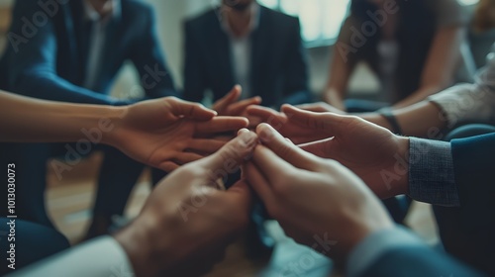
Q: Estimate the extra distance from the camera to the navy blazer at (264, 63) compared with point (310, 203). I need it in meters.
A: 1.02 m.
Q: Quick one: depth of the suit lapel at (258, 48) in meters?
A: Estimated at 2.10 m.
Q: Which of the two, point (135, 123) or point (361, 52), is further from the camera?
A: I'd go with point (361, 52).
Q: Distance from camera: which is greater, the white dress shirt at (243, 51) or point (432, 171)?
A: I think the white dress shirt at (243, 51).
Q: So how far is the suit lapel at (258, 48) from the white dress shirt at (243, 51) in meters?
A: Looks like 0.09 m.
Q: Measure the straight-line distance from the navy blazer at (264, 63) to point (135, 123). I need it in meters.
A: ~0.81 m
